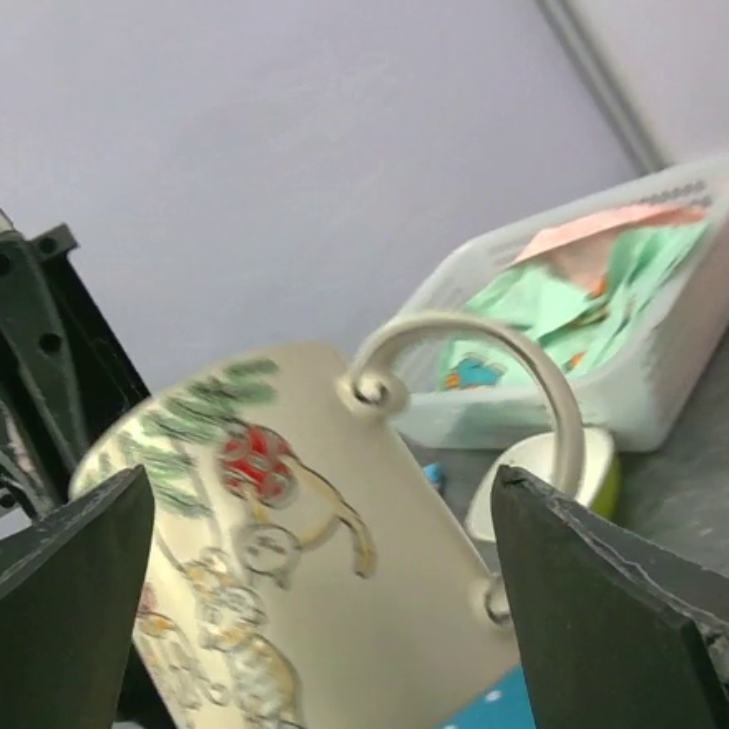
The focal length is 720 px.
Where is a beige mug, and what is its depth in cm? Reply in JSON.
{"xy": [324, 631], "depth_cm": 17.9}
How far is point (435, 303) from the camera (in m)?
0.781
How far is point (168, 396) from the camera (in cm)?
19.9
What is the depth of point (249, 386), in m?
0.199
